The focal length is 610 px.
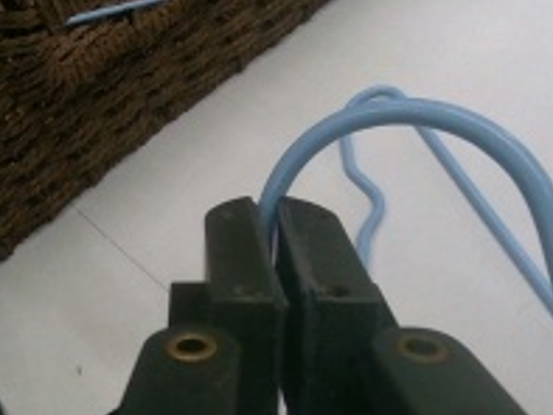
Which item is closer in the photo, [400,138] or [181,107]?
[400,138]

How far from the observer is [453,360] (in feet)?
0.227

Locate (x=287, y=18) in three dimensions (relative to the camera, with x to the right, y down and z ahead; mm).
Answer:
(5, -100, 326)

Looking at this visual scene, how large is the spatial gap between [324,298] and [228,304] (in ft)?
0.037

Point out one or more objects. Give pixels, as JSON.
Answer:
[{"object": "hanger hook", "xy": [405, 113]}]

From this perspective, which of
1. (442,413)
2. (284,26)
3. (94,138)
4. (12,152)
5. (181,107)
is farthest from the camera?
(284,26)

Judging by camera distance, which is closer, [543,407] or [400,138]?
[543,407]

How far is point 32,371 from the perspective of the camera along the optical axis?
22.6 cm

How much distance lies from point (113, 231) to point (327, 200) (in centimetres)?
9.4

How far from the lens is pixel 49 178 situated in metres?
0.260

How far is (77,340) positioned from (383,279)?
121mm

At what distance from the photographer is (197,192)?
27.5cm

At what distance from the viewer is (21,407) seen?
218 mm

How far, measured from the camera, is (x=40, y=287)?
25.0 cm

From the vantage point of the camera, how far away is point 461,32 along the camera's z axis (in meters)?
0.321

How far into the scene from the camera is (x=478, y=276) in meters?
0.235

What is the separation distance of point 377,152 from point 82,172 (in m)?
0.133

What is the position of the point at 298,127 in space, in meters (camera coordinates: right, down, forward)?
(0.010, -0.038, 0.293)
